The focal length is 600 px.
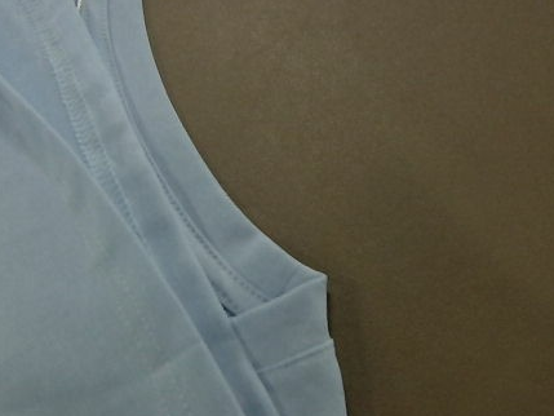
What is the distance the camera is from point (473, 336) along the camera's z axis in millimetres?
172

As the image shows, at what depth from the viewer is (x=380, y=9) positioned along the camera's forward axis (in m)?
0.220

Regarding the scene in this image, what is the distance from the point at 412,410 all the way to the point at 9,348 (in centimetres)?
12.7

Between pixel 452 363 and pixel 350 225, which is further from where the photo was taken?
pixel 350 225

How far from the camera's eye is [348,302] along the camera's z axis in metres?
0.182

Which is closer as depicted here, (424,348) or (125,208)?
(424,348)

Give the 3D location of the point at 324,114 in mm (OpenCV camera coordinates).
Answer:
(17, -33, 208)

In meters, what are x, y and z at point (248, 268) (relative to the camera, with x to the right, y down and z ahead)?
(-0.009, 0.019, 0.190)

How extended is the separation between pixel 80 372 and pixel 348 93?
5.02 inches

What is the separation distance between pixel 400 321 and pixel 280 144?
7.2 cm

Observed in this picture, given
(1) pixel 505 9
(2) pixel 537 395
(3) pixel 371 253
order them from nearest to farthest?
(2) pixel 537 395 → (3) pixel 371 253 → (1) pixel 505 9

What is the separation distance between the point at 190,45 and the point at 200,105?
28mm

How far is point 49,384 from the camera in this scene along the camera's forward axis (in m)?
0.185

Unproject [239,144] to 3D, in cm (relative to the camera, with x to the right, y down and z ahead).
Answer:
(-1.3, -2.2, 20.9)

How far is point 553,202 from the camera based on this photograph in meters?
0.183

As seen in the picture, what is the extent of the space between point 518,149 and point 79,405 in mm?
158

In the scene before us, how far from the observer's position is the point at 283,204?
19.8 centimetres

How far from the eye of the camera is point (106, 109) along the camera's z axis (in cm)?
21.8

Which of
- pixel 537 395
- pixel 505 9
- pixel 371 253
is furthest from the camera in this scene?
pixel 505 9

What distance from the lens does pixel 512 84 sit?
7.89 inches

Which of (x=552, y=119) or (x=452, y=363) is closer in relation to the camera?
(x=452, y=363)

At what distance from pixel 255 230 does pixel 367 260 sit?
0.122 ft

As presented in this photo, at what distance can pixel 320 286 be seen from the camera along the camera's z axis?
0.595 ft
